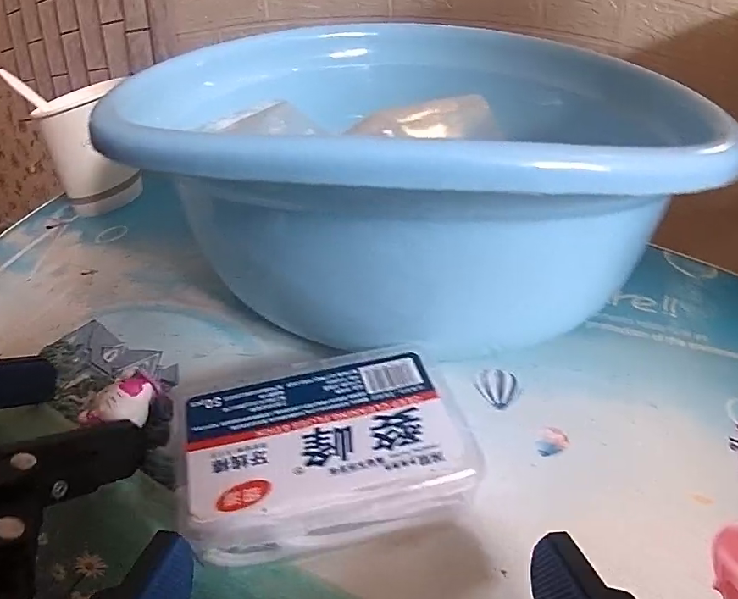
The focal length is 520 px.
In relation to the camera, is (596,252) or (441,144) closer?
(441,144)

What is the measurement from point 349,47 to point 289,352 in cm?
20.1

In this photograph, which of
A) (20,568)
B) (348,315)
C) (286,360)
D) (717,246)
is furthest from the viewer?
(717,246)

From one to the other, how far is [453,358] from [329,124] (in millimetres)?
182

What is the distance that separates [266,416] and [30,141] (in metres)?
1.41

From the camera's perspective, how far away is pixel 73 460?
0.12 m

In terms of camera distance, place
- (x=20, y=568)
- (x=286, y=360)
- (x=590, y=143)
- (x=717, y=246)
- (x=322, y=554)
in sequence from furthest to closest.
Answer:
(x=717, y=246) > (x=590, y=143) > (x=286, y=360) > (x=322, y=554) > (x=20, y=568)

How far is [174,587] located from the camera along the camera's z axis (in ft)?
0.29

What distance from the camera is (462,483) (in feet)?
0.40

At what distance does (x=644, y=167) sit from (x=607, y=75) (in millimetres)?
183

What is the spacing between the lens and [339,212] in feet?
0.41

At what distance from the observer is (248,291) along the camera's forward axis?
18.1 centimetres

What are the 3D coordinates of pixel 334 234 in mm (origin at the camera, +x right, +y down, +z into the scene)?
(-9, -17, 132)

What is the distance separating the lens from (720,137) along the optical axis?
12.9 cm

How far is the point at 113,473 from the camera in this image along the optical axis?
133mm

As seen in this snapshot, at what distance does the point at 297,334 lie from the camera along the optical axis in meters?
0.19

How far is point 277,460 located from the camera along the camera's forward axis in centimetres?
12.2

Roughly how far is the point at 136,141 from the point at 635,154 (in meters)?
0.12

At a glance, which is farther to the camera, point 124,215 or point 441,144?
point 124,215

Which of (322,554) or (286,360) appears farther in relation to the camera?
(286,360)

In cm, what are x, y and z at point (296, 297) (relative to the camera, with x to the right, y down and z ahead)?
(-2.3, -0.1, 16.5)

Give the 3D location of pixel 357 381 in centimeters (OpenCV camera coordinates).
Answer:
(-0.3, 2.3, 14.4)

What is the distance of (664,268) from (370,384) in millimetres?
192
